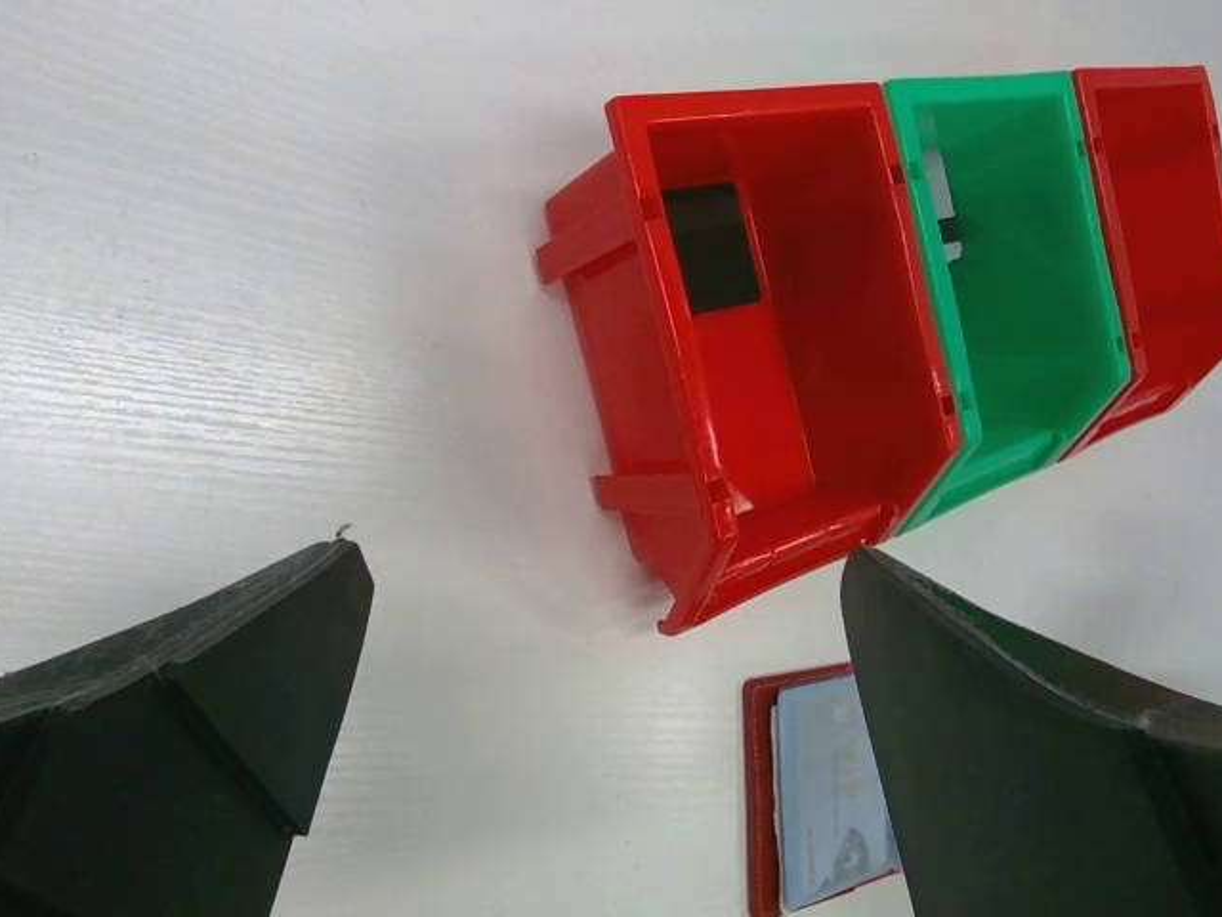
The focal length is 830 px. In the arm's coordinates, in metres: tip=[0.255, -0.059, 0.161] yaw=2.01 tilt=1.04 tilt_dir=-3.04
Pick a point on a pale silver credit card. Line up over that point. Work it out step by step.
Pale silver credit card: at (839, 845)
Spot straight below the gripper: (399, 541)
Error right in the picture ≈ 0.198 m
Error up in the picture ≈ -0.138 m
Picture right, in the arm's axes = (cos(yaw), sin(yaw)) = (cos(2.01), sin(2.01)) = (-0.425, 0.905)
Picture up, in the arm's axes = (-sin(yaw), cos(yaw)) = (-0.905, -0.425)
Move = error right · picture right + error up · picture up = 0.198 · (-0.425, 0.905) + (-0.138) · (-0.905, -0.425) = (0.041, 0.238) m
Target = tip + move = (0.255, -0.059) + (0.041, 0.238) = (0.296, 0.179) m
Distance to move = √(0.041² + 0.238²) = 0.242 m
Lined up to begin with (within 0.02 m)? 0.242 ≥ 0.02, so no
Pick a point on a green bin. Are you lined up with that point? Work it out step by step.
Green bin: at (990, 128)
Spot straight below the gripper: (399, 541)
Error right in the picture ≈ 0.248 m
Error up in the picture ≈ 0.184 m
Picture right, in the arm's axes = (cos(yaw), sin(yaw)) = (cos(2.01), sin(2.01)) = (-0.425, 0.905)
Picture up, in the arm's axes = (-sin(yaw), cos(yaw)) = (-0.905, -0.425)
Move = error right · picture right + error up · picture up = 0.248 · (-0.425, 0.905) + 0.184 · (-0.905, -0.425) = (-0.272, 0.146) m
Target = tip + move = (0.255, -0.059) + (-0.272, 0.146) = (-0.017, 0.087) m
Distance to move = √((-0.272)² + 0.146²) = 0.309 m
Lined up (within 0.02 m)? 0.309 ≥ 0.02, so no
